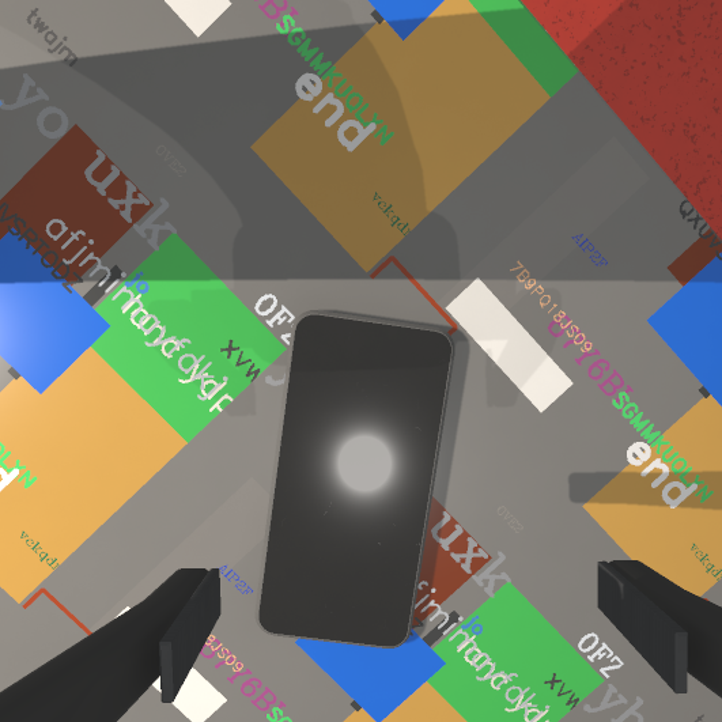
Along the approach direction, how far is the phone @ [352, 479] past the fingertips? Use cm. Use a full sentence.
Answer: Counting only the direction the gripper points, the phone @ [352, 479] is ahead of the jaw tips by 11.2 centimetres.
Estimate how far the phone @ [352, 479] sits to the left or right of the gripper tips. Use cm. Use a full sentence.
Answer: Laterally, the phone @ [352, 479] lies away from the gripper tips by 1.7 centimetres left.
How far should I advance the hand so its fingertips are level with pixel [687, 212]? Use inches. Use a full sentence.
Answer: For the fingertips to be even with pixel [687, 212], the arm must advance 4.7 inches.
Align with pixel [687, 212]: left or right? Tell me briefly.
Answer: Measured against the claw, pixel [687, 212] lies right.
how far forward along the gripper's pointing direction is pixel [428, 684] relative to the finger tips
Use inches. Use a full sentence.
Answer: Along where the gripper points, the separation between its tips and pixel [428, 684] is 5.0 inches.
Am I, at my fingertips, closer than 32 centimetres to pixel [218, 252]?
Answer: yes
